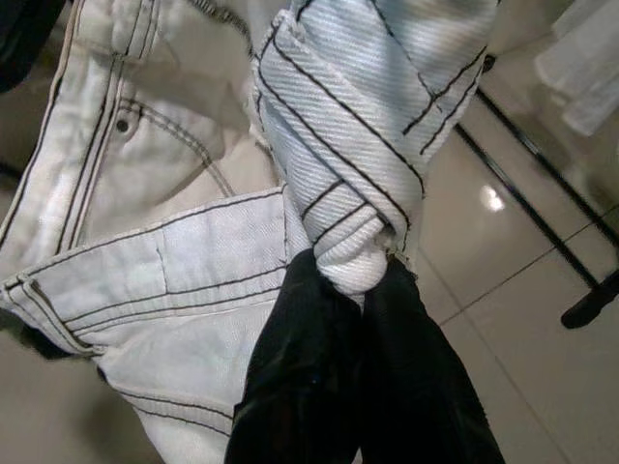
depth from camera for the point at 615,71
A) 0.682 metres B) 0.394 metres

A)

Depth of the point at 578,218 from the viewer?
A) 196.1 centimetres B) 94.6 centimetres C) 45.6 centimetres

B)

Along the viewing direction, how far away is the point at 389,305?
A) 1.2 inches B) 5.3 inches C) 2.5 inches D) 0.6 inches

C)

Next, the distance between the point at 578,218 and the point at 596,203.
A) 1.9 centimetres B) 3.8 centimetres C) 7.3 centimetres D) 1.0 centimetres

C)

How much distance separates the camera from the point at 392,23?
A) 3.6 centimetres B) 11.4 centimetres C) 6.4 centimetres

C)

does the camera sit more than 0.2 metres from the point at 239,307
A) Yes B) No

B)

